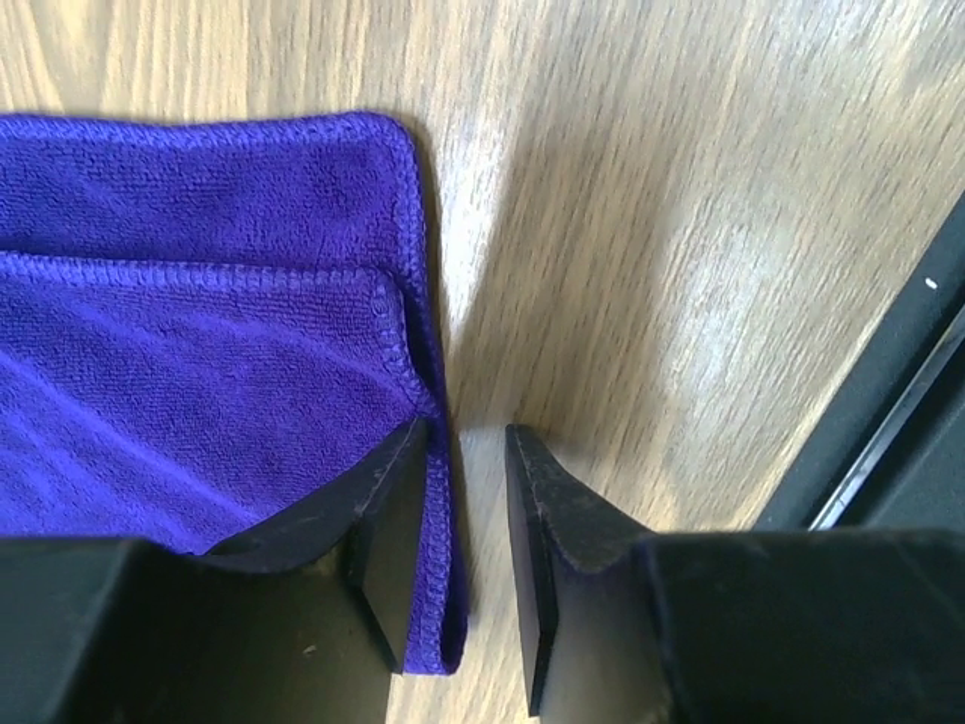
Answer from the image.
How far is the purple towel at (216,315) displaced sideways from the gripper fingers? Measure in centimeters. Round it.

left by 6 centimeters

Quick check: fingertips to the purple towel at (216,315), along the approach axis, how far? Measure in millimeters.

22 millimeters

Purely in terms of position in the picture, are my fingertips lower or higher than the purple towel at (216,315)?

lower

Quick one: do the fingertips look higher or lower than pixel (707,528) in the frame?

higher

